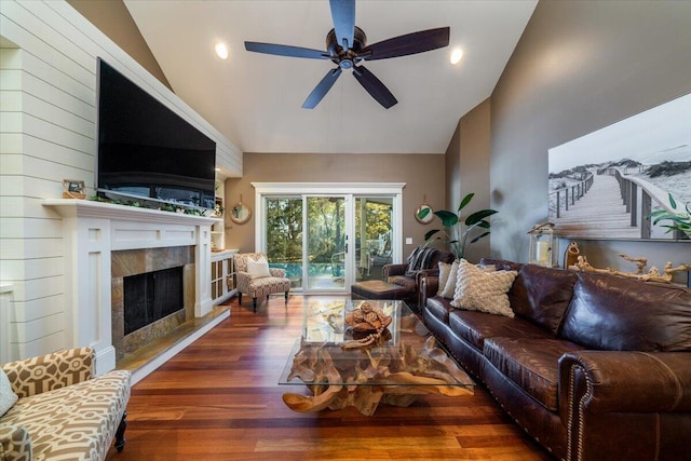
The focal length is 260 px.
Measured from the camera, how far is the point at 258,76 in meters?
3.81

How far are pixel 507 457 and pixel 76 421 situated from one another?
214 centimetres

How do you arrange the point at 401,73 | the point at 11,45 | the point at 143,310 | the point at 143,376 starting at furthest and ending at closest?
the point at 401,73
the point at 143,310
the point at 143,376
the point at 11,45

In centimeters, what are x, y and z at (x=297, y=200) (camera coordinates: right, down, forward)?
(-97, -61, 530)

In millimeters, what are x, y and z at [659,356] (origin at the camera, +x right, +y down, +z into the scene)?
(1497, 603, 1253)

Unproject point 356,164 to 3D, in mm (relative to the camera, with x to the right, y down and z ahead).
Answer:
(226, -1316, 5246)

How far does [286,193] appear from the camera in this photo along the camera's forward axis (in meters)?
5.22

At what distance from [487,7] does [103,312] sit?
4968 millimetres

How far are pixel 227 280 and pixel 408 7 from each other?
477 centimetres

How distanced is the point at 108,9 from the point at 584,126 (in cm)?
515

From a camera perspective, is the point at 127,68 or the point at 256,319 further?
the point at 256,319

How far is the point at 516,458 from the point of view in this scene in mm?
1474

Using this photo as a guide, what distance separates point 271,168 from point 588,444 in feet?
17.3

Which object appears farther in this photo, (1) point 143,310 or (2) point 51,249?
(1) point 143,310

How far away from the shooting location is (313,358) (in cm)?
181

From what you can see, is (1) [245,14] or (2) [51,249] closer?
(2) [51,249]

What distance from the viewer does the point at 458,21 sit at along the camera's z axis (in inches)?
126

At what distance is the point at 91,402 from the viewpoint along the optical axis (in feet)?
4.04

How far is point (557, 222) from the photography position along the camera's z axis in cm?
281

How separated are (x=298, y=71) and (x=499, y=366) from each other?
13.5 feet

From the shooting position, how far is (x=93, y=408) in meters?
1.20

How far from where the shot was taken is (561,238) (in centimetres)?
277

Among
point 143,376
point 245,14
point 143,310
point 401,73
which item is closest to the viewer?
point 143,376
